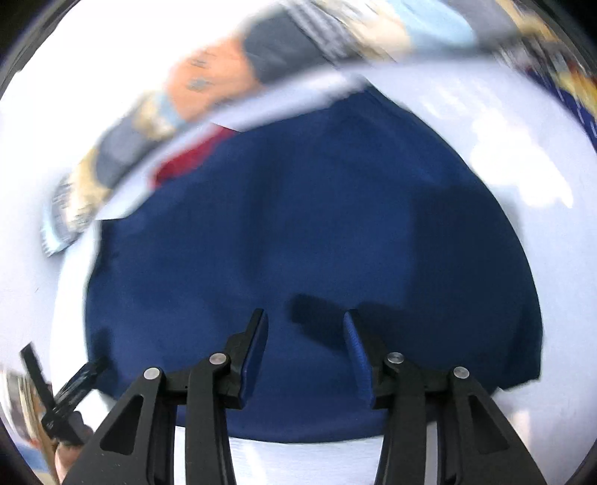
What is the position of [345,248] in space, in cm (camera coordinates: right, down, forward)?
(2.9, -0.4, 15.2)

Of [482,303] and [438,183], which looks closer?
[482,303]

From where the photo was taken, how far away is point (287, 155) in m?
0.198

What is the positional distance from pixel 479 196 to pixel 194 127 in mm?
485

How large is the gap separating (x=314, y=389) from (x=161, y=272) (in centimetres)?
18.6

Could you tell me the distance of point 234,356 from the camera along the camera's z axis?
80mm

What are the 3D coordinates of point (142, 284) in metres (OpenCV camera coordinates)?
(-0.180, 0.033, 0.213)

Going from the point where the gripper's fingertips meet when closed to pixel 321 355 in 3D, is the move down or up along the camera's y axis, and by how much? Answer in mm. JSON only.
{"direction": "down", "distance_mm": 27}

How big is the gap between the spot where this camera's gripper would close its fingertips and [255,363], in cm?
4.9

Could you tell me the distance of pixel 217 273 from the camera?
179 millimetres

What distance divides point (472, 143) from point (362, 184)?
0.460 feet

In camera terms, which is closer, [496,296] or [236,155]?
[496,296]

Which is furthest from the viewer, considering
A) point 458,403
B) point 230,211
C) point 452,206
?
point 230,211

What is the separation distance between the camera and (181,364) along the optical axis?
6.43 inches

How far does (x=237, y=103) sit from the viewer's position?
0.352 metres

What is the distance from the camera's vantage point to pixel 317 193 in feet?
0.569

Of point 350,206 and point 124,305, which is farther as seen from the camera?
point 124,305

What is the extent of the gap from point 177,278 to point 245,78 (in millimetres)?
339

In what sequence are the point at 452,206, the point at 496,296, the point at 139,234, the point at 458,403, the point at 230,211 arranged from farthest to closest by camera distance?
the point at 139,234, the point at 230,211, the point at 452,206, the point at 496,296, the point at 458,403

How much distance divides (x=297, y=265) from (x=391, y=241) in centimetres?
6.6

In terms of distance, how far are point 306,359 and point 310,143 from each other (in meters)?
0.180

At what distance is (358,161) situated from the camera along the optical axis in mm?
172

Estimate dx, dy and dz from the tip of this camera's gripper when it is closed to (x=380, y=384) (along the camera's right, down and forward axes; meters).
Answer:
(0.025, 0.008, -0.063)

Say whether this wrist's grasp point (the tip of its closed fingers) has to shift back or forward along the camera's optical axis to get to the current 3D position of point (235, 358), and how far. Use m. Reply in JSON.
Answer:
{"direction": "back", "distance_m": 0.050}

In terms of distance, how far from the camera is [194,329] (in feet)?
0.557

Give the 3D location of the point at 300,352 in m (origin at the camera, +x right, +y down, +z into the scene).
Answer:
(-0.001, 0.063, 0.139)

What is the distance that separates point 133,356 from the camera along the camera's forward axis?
0.182 meters
